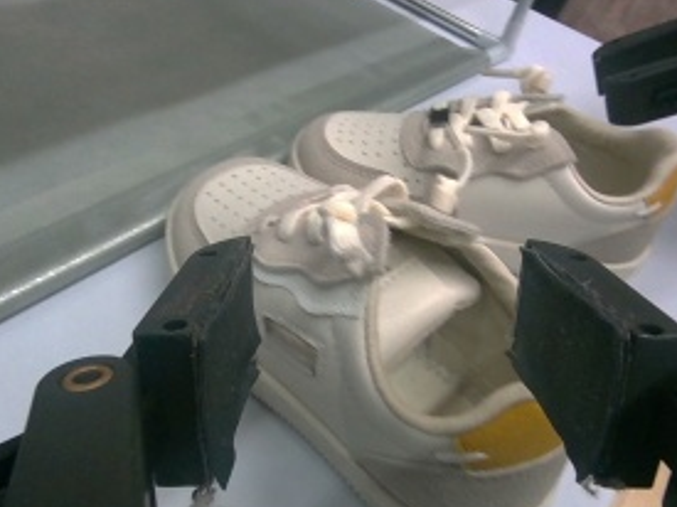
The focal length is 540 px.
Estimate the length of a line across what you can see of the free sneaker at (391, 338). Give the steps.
Real span ≈ 15.3 cm
Opposite edges: (217, 166), (550, 494)
Span in the image = sqrt((550 - 217)^2 + (494 - 166)^2) = 467 px
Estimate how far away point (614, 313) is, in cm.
7.7
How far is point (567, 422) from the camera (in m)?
0.086
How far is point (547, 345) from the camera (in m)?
0.092
